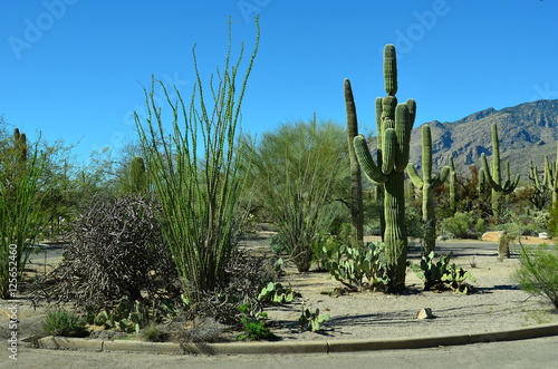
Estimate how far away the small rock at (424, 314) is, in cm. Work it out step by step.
Opposite edges: (416, 317), (434, 315)
Actual size ≈ 26.4 cm
Apparent size = sqrt((434 - 416)^2 + (317 - 315)^2) = 18 px
Focal length ≈ 560 px
Distance from the camera = focal length * actual size / apparent size = 560 * 26.4 / 18 = 821.3 cm
